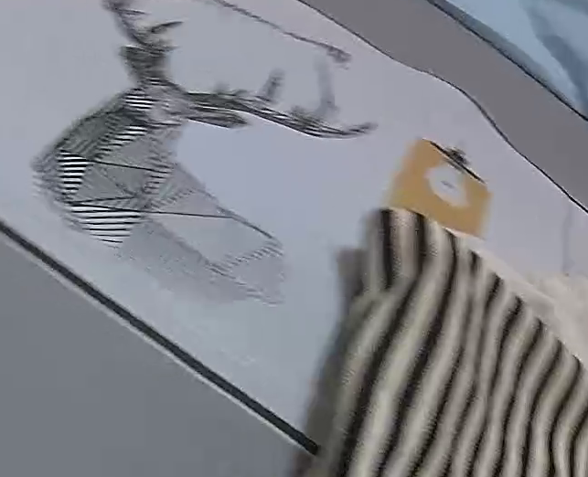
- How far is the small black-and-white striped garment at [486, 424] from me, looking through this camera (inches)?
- Roughly 10.8 inches.
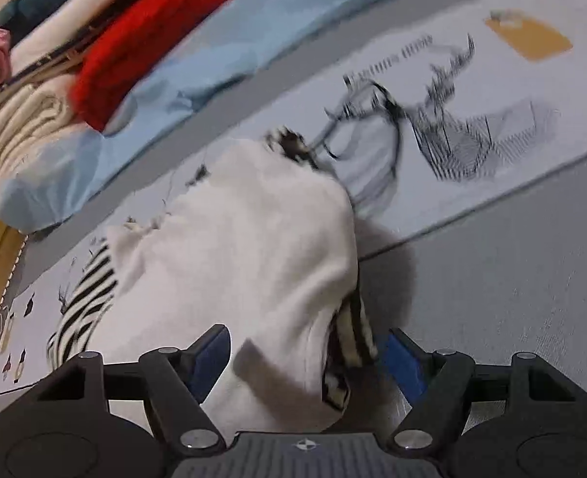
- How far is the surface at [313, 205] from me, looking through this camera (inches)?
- Roughly 8.3 inches.
